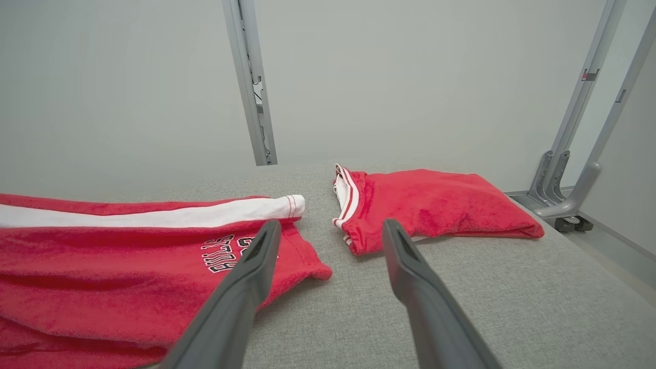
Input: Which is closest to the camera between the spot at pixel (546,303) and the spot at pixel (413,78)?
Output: the spot at pixel (546,303)
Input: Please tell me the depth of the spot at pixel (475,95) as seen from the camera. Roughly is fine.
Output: 31 inches
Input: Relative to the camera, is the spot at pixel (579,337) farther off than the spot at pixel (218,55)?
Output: no
